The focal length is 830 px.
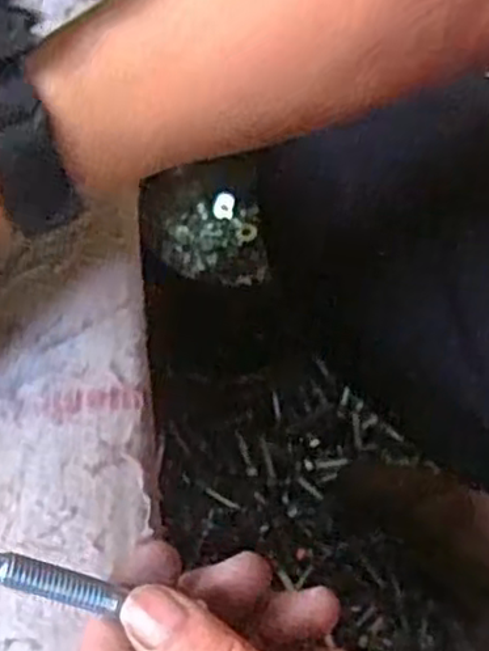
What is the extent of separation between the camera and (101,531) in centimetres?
25.6

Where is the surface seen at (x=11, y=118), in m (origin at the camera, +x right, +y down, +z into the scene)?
(-0.073, -0.064, 0.255)

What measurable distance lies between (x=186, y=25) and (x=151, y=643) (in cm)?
17.8

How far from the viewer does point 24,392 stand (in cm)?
28.6

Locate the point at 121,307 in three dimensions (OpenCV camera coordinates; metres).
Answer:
(-0.046, -0.006, 0.307)

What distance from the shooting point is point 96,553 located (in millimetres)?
251

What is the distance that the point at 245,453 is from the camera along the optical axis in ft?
2.691

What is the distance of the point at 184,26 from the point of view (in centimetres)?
25.7

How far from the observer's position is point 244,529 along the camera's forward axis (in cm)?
74.4

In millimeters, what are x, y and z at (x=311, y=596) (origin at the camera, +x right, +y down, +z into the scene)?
(18, 74, 226)

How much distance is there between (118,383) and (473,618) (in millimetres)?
447

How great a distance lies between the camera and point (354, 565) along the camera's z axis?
2.301 ft

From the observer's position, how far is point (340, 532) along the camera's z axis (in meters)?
0.727

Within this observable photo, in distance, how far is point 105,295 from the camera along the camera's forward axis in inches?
12.15
